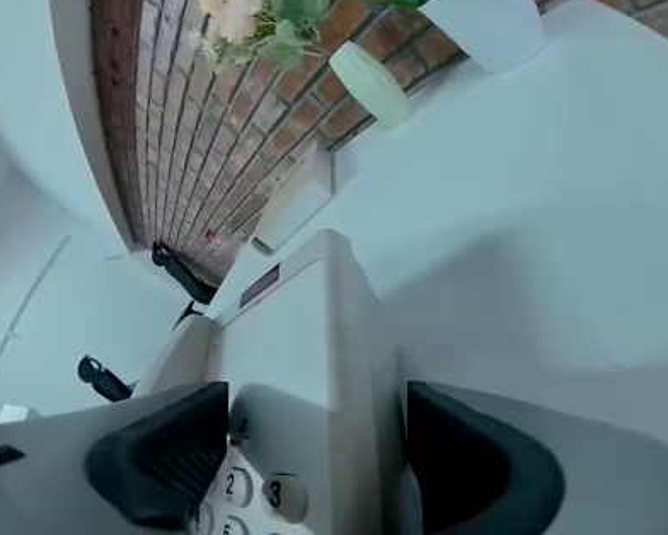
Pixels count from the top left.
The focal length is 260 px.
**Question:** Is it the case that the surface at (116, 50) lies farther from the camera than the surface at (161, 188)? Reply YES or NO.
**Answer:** NO

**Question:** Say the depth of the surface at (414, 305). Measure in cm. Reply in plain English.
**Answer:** I'd say 15.3 cm.

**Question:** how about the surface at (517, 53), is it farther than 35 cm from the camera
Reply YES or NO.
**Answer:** NO

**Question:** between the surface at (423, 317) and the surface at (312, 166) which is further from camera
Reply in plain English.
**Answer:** Probably the surface at (312, 166).

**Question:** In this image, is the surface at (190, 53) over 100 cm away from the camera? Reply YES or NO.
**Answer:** NO

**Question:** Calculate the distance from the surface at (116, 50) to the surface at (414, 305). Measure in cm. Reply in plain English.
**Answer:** Looks like 86.4 cm.

